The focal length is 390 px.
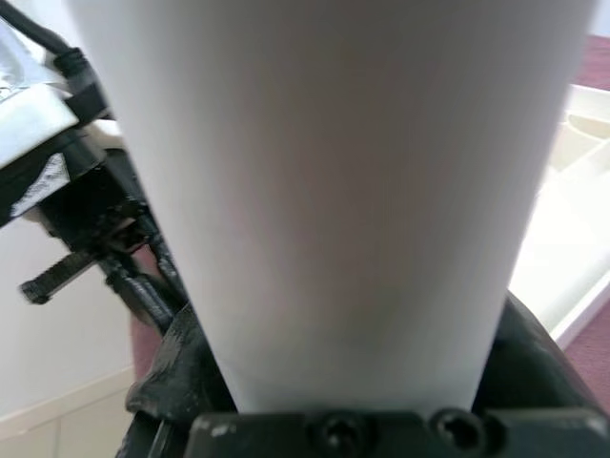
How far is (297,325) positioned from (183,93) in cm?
3.5

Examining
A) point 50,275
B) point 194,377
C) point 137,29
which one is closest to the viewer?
point 137,29

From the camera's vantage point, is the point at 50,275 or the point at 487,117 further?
the point at 50,275

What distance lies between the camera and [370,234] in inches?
1.91

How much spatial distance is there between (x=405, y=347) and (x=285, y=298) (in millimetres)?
21

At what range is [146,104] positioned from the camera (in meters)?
0.047

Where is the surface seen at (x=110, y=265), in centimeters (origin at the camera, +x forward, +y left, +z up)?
(15.6, 8.0, -1.7)

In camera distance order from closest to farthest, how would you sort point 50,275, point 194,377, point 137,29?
point 137,29 → point 194,377 → point 50,275

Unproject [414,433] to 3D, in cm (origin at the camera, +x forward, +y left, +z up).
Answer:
(5.2, -1.5, -2.9)

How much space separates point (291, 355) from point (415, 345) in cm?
1.9

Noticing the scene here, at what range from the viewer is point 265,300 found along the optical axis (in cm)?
5.6

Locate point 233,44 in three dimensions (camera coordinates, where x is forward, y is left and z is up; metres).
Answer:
(0.039, 0.007, 0.018)

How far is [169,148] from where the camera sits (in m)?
0.049

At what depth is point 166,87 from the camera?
4.4 centimetres

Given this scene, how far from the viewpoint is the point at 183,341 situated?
6.6cm

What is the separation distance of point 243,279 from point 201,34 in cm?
3.2

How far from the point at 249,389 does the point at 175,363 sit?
0.013 m

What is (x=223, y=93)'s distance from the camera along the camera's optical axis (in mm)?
42

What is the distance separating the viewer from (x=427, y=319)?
0.187 feet

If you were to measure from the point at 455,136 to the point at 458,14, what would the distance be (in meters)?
0.012

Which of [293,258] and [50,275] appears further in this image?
[50,275]

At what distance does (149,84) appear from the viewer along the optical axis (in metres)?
0.045
